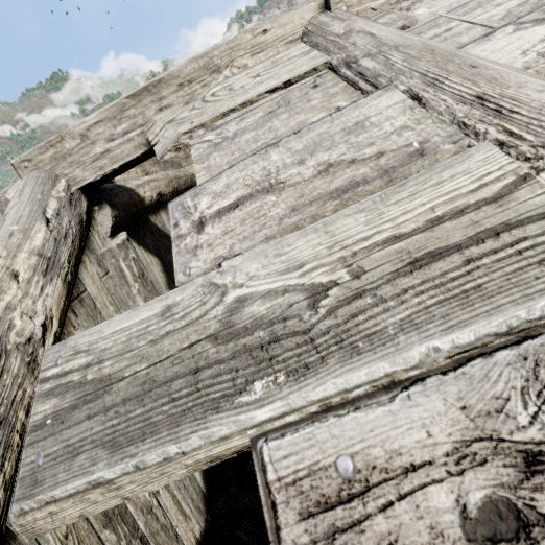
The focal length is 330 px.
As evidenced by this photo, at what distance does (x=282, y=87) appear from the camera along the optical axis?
76.6 inches

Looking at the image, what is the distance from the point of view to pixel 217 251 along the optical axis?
4.22ft

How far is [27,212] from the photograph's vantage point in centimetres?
213

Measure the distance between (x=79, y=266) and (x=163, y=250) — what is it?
1.81m

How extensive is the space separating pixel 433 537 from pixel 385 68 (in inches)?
66.4

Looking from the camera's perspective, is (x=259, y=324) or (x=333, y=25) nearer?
(x=259, y=324)

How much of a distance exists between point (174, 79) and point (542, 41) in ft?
6.88

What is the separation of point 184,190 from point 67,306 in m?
4.49

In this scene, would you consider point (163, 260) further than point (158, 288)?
Yes

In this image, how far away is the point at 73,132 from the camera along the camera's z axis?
2396 millimetres

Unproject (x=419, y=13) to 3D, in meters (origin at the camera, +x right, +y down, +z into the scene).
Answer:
(0.88, -1.57, 1.95)

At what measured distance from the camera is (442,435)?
73 cm

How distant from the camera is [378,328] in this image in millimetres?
885

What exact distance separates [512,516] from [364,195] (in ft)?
2.93

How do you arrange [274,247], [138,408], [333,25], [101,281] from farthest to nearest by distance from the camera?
[101,281]
[333,25]
[274,247]
[138,408]

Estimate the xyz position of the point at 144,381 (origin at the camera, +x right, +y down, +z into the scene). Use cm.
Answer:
(-41, 34, 106)

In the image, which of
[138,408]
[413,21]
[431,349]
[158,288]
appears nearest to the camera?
[431,349]

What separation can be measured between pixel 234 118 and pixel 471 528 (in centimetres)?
199

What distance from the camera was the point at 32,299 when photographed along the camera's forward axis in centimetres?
174

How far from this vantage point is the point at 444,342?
81cm

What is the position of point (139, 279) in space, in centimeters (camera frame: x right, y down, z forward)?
(-117, 5, 286)

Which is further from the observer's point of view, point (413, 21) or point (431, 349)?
point (413, 21)

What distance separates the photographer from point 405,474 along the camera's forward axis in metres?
0.71
